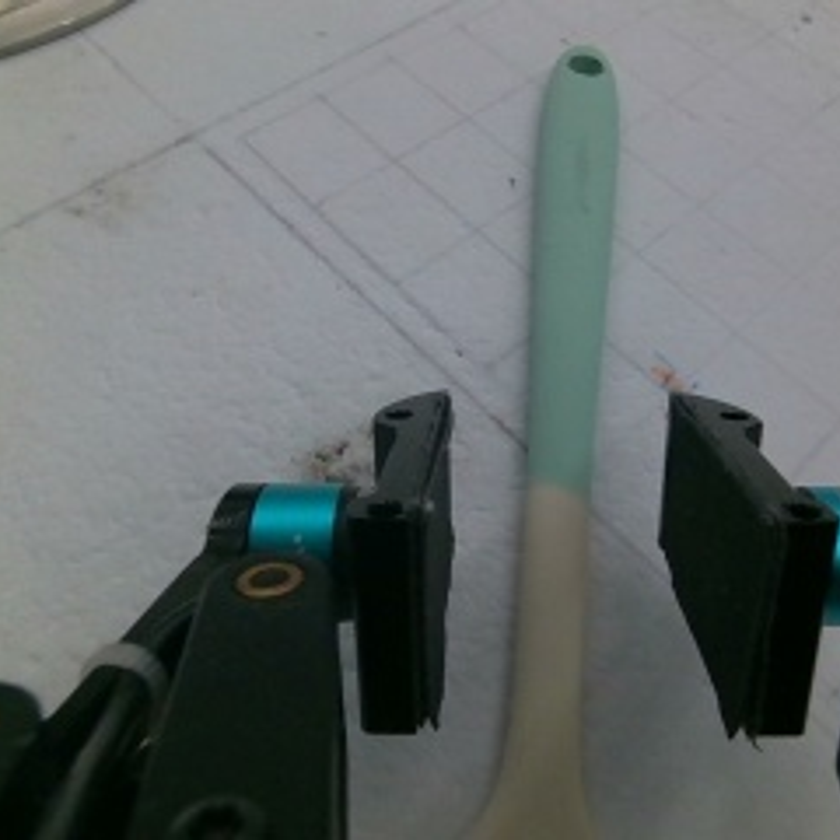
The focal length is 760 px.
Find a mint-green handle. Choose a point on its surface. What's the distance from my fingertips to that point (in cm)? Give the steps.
Where the fingertips would meet: at (551, 469), depth: about 11.4 cm
Mint-green handle: at (575, 127), depth: about 15.6 cm
Forward = object depth - fingertip depth = 15.6 - 11.4 = 4.2 cm
Right of the fingertips: about 0.9 cm
Down from the fingertips: about -6.7 cm
Distance = sqrt(forward^2 + right^2 + down^2) = sqrt(4.2^2 + 0.9^2 + (-6.7)^2) = 8.0 cm
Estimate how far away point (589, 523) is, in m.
0.120
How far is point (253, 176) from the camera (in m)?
0.149
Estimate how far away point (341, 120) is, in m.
0.158
